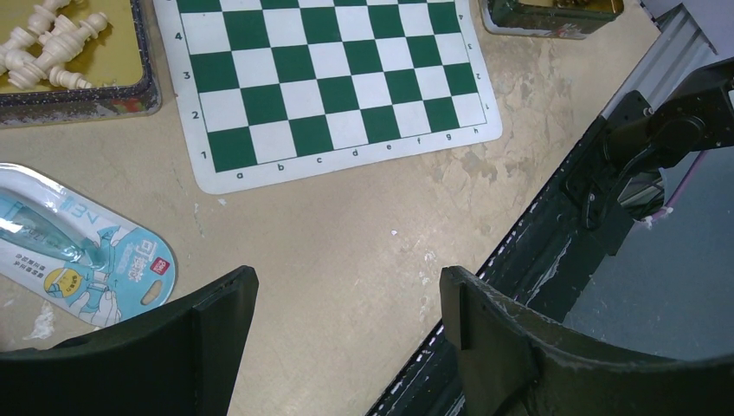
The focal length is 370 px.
lateral delta fingertips to the board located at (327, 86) 1.5 inches left
Looking at the image, does the plastic-wrapped package located at (82, 256) sit to the right of the end effector? Write 1 for yes and 0 for no. 0
what depth is the plastic-wrapped package located at (82, 256) at 10.8 inches
